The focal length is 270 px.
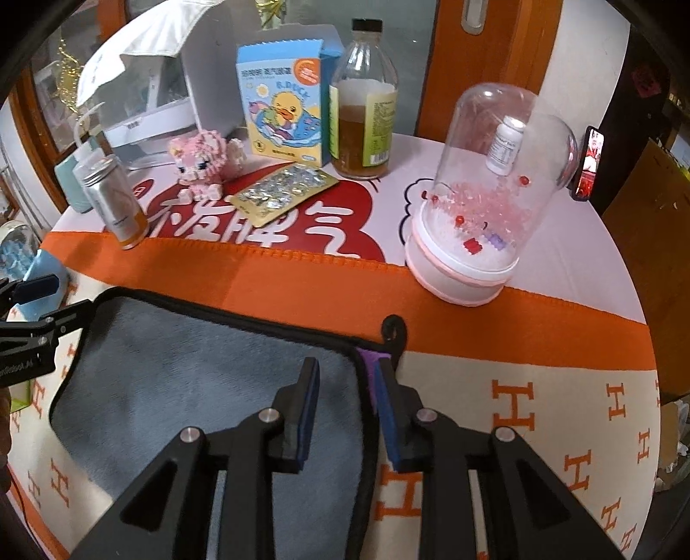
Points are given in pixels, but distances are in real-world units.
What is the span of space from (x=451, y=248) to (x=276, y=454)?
7.08 inches

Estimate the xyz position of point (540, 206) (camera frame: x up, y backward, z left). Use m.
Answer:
(0.064, -0.145, -0.140)

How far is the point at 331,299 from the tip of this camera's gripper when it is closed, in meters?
0.092

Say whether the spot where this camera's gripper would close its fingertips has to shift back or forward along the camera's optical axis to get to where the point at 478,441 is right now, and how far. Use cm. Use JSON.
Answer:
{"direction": "back", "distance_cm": 6.2}

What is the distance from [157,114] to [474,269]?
44.2 cm

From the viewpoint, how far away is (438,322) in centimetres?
20.7

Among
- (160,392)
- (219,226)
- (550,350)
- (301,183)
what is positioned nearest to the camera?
(160,392)

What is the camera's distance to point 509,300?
0.220 meters

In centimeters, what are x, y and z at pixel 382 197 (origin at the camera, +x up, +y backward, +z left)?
(11.4, -28.7, -4.2)

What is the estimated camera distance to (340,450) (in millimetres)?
142

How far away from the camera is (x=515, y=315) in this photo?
0.212m

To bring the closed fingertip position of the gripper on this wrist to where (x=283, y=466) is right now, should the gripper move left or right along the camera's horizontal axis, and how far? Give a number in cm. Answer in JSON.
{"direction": "left", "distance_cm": 1.9}

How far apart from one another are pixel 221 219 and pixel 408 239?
0.202 meters

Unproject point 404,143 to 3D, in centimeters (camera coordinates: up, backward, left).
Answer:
(24.5, -36.5, -9.3)

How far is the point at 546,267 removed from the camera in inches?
9.66

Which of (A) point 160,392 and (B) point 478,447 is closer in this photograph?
(B) point 478,447

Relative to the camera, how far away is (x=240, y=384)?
16.7 centimetres

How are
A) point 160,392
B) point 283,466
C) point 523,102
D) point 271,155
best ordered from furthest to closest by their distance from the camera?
point 271,155 > point 160,392 > point 523,102 > point 283,466

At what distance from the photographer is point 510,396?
0.174 metres

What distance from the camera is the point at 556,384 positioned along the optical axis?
0.578ft

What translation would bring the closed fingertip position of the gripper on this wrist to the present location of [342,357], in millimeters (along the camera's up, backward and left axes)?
(-4, -42, 3)

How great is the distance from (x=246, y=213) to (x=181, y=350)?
156 millimetres

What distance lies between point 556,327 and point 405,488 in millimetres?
211

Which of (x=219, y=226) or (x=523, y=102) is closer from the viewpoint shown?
(x=523, y=102)

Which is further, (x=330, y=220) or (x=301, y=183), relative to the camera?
(x=301, y=183)

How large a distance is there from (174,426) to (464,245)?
26.0 cm

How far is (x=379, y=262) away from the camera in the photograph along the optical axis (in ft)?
0.774
